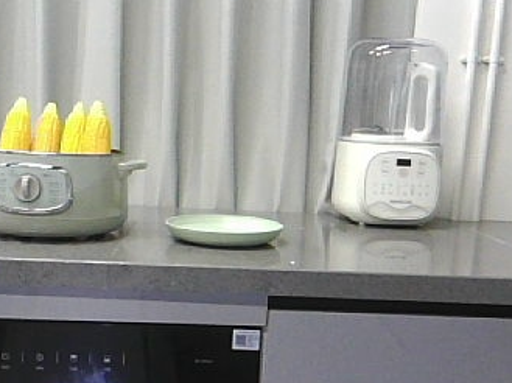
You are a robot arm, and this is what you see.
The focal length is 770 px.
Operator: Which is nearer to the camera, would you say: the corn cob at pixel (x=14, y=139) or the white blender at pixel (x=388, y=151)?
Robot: the corn cob
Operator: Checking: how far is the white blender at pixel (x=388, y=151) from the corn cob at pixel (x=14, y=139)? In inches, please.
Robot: 26.9 inches
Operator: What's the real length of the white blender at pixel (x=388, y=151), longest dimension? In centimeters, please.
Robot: 35.9 centimeters
